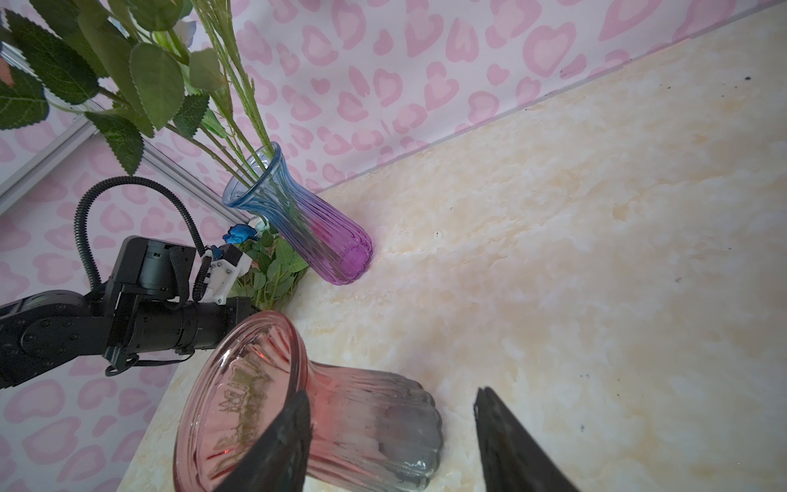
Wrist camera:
Consider two claims. First: the purple vase at pixel 326,238 is farther from the lens than the pink vase at pixel 375,417. Second: the pink vase at pixel 375,417 is farther from the lens than the purple vase at pixel 326,238. Which one is correct, the first claim or the second claim? -> The first claim
Taking the purple vase at pixel 326,238 as zero, is the gripper's sideways error toward the camera's right or left? -> Right
If you crop this photo from the bottom edge upward, is the pink vase at pixel 375,417 the last of the two to be cut away, compared with the purple vase at pixel 326,238? -> No
